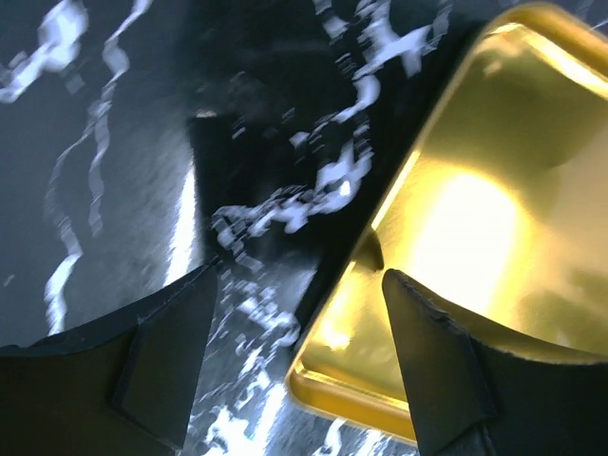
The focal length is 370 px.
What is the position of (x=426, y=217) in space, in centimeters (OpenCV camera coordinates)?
(4.9, -0.6, 15.1)

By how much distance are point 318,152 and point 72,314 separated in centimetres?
12.9

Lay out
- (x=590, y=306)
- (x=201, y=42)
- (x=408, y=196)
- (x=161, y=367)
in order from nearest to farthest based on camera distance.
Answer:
(x=161, y=367)
(x=201, y=42)
(x=408, y=196)
(x=590, y=306)

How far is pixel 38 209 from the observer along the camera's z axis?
0.144 metres

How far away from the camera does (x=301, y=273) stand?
0.158 m

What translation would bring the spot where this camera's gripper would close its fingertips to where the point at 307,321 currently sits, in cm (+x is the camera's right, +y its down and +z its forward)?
(0.3, 2.1, 1.8)

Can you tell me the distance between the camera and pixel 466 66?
0.131 metres

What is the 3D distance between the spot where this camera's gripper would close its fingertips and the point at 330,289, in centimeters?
1.8

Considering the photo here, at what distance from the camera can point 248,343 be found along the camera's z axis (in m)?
0.171

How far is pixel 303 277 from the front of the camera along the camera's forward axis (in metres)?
0.159

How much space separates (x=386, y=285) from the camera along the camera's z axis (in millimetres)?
154

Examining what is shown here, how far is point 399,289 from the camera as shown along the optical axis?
0.437ft

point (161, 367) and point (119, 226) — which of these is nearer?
point (161, 367)

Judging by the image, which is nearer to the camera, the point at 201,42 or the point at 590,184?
the point at 201,42

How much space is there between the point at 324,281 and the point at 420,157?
0.064 metres

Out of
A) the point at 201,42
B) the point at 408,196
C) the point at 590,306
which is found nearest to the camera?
the point at 201,42

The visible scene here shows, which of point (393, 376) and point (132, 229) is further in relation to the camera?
point (393, 376)

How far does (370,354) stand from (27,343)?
15.8cm

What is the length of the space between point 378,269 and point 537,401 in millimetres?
104

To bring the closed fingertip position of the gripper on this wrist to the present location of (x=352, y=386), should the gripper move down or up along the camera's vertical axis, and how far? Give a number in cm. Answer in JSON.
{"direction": "down", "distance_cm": 5.7}

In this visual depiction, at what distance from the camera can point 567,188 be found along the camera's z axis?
149 mm

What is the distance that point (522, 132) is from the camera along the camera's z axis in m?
0.140

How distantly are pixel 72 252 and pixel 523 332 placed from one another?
204 millimetres

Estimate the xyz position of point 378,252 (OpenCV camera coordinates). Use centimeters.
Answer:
(3.1, 0.9, 15.6)

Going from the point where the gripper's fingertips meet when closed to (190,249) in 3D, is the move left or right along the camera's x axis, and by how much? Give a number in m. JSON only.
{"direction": "left", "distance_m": 0.045}

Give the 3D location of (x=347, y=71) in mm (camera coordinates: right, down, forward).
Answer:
(15, -56, 130)

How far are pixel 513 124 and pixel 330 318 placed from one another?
4.25 inches
